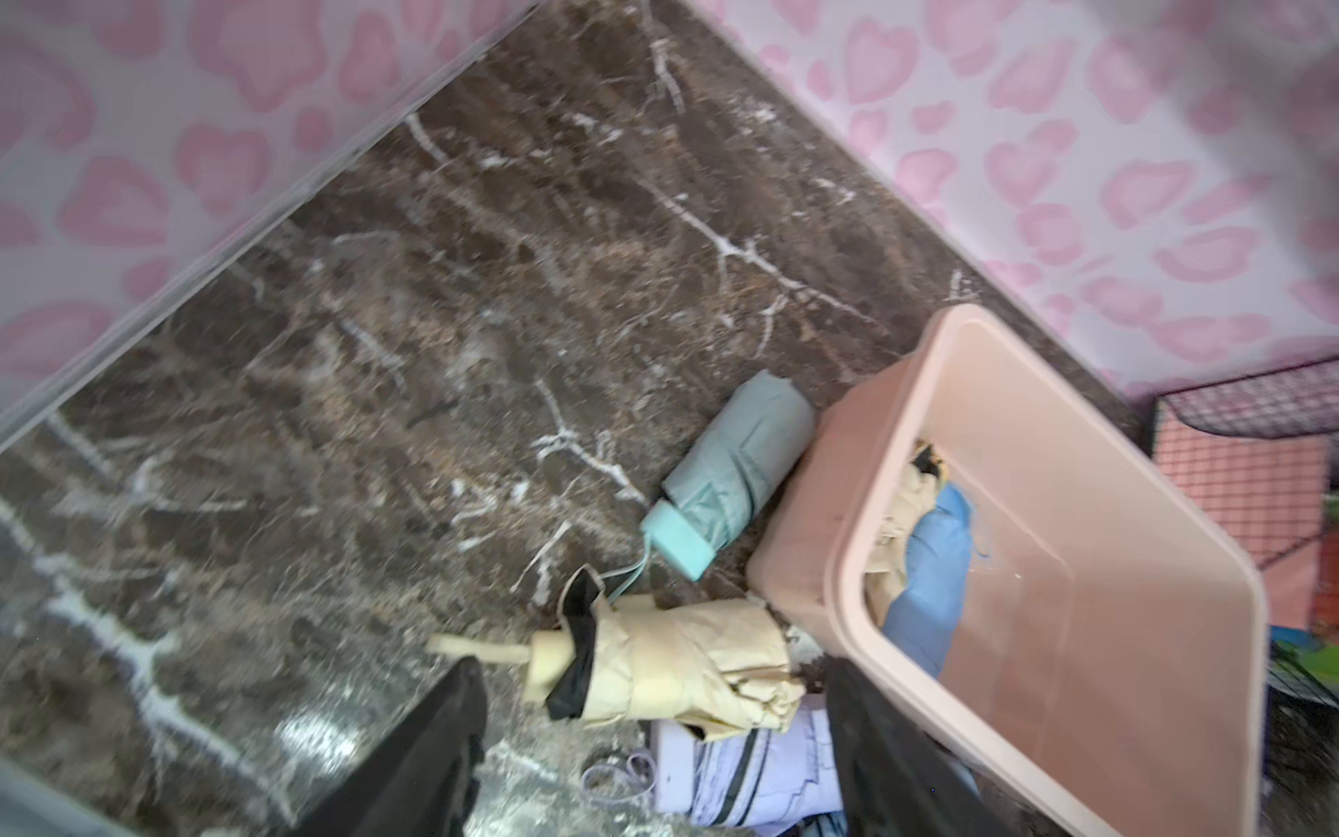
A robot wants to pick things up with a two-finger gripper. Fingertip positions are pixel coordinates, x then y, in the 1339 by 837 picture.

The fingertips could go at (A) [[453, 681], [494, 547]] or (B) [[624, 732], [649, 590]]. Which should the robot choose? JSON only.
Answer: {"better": "B", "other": "misses"}

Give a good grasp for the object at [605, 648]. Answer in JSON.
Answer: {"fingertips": [[641, 730], [660, 589]]}

